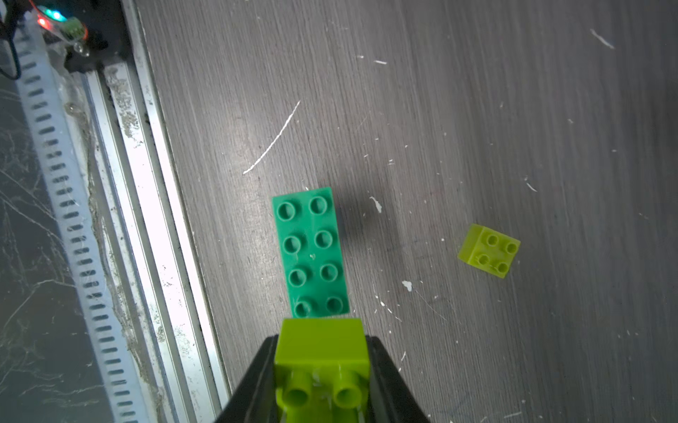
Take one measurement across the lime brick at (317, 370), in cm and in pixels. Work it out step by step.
Actual span ≈ 3.0 cm
Edges: (274, 370), (369, 370)
Span in the image = 369 - 274 = 95 px
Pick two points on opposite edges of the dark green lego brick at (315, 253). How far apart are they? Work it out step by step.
Actual span ≈ 3.0 cm
Edges: (282, 259), (340, 249)
Span in the image = √((340 - 282)² + (259 - 249)²) = 59 px
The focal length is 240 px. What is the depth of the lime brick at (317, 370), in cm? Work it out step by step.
Distance = focal length · actual span / span in the image = 240 · 3.0 / 95 = 7.6 cm
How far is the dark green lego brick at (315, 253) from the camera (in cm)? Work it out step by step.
Distance = focal length · actual span / span in the image = 240 · 3.0 / 59 = 12.2 cm
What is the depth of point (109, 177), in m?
0.228
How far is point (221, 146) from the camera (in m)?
0.219
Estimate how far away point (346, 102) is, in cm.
20.6
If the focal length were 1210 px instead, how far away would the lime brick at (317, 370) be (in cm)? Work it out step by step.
Distance = focal length · actual span / span in the image = 1210 · 3.0 / 95 = 38.2 cm
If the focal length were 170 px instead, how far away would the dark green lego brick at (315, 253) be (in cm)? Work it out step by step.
Distance = focal length · actual span / span in the image = 170 · 3.0 / 59 = 8.6 cm
